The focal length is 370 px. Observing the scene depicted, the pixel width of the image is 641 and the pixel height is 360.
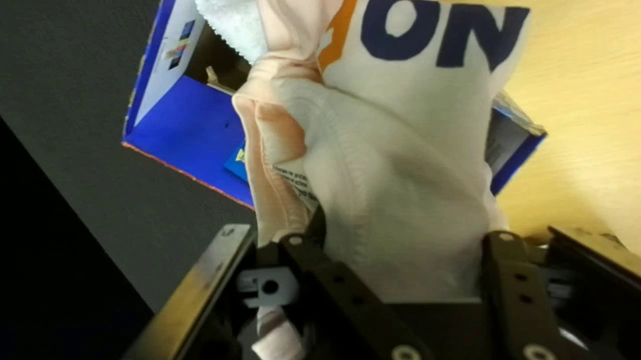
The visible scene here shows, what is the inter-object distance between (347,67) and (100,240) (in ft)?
7.585

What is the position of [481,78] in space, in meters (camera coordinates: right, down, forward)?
(0.059, -0.038, 0.135)

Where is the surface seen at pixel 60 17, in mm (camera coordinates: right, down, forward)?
(-961, -608, 1357)

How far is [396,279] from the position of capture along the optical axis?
12.6cm

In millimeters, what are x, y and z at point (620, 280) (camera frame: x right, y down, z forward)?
(83, 28, 103)

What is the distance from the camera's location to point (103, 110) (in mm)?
1559

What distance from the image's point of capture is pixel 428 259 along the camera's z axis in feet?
0.415

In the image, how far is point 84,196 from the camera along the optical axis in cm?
187.8

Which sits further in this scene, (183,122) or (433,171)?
(183,122)

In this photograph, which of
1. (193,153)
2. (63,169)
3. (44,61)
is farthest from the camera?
(63,169)

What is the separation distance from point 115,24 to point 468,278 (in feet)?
5.195

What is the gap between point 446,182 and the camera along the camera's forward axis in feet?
0.430

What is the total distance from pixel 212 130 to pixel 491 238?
24.3cm

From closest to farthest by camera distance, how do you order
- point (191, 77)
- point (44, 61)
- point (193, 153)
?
point (193, 153)
point (191, 77)
point (44, 61)

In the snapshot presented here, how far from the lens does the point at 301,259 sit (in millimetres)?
111

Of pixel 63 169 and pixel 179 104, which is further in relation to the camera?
pixel 63 169

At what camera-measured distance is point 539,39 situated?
0.405 metres

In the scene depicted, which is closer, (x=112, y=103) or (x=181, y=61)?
(x=181, y=61)

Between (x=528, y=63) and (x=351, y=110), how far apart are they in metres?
0.374

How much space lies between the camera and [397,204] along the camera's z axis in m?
0.130

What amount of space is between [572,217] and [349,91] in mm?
505

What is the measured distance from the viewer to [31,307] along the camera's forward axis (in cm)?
190.1

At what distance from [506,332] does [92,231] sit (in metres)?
2.366
